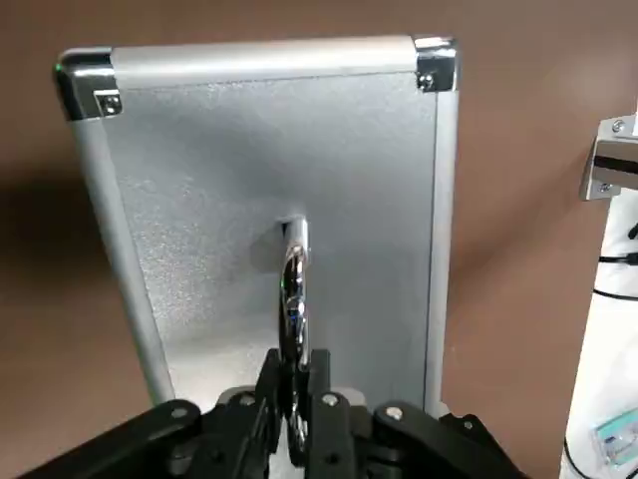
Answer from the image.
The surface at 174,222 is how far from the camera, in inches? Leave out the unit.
6.0
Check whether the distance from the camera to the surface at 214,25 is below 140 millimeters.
no
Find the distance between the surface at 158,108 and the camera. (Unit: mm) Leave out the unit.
139
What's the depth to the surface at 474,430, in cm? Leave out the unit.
25.3
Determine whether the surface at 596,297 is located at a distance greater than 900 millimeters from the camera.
no
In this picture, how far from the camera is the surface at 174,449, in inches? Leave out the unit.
3.9
